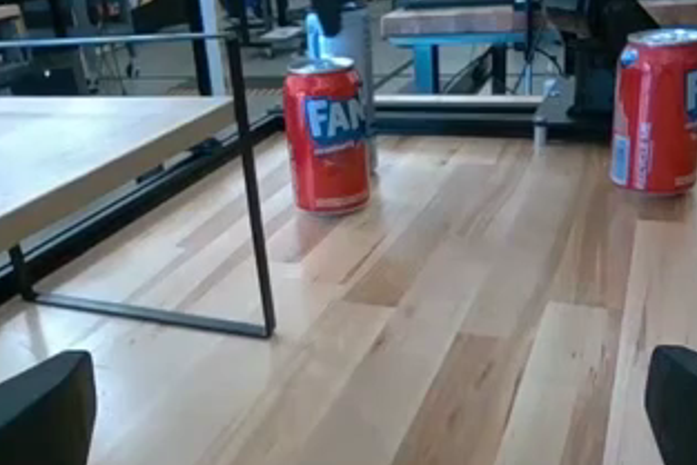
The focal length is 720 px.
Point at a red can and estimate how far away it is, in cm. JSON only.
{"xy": [664, 65], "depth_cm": 53.3}
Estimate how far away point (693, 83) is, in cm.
53.6
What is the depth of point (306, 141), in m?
0.58
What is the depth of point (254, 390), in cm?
39.5
